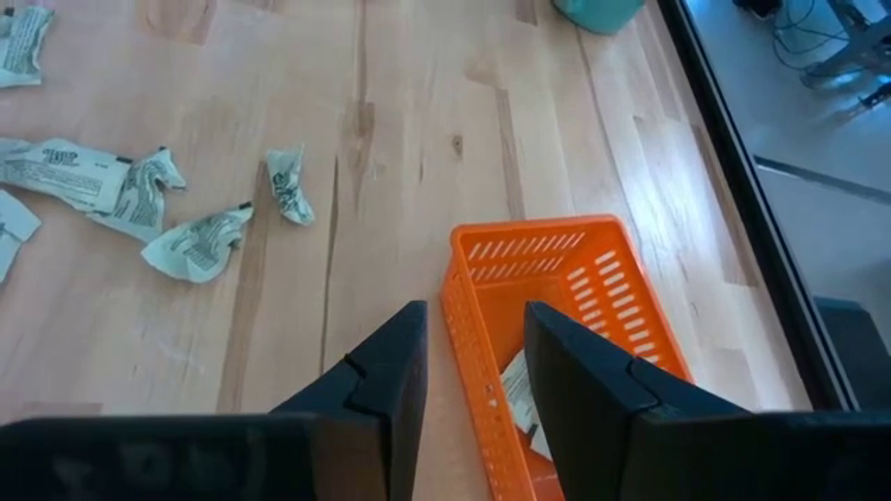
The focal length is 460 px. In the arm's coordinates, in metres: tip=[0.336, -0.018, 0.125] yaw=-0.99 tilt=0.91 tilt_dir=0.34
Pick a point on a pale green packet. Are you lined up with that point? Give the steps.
Pale green packet: at (25, 21)
Spot straight below the gripper: (379, 414)
Gap right in the image: about -0.213 m
Gap up in the image: about 0.188 m
Image right, in the arm's axes = (cos(yaw), sin(yaw)) = (cos(-0.99), sin(-0.99)) = (0.549, -0.836)
Image up, in the arm's axes = (-sin(yaw), cos(yaw)) = (0.836, 0.549)
Move = gap right * image right + gap up * image up = -0.213 * (0.549, -0.836) + 0.188 * (0.836, 0.549) = (0.040, 0.281) m
Goal = tip + move = (0.336, -0.018) + (0.040, 0.281) = (0.376, 0.263) m
Length of the move = sqrt(0.040^2 + 0.281^2) = 0.284 m
Lined up (within 0.02 m)? 0.284 >= 0.02, so no
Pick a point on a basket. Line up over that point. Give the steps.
Basket: at (558, 262)
Spot straight below the gripper: (379, 414)
Gap right in the image: about 0.102 m
Gap up in the image: about 0.093 m
Image right, in the arm's axes = (cos(yaw), sin(yaw)) = (cos(-0.99), sin(-0.99)) = (0.549, -0.836)
Image up, in the arm's axes = (-sin(yaw), cos(yaw)) = (0.836, 0.549)
Move = gap right * image right + gap up * image up = 0.102 * (0.549, -0.836) + 0.093 * (0.836, 0.549) = (0.134, -0.034) m
Goal = tip + move = (0.336, -0.018) + (0.134, -0.034) = (0.470, -0.052) m
Length of the move = sqrt(0.134^2 + (-0.034)^2) = 0.138 m
Lined up before moving (within 0.02 m)? 0.138 >= 0.02, so no
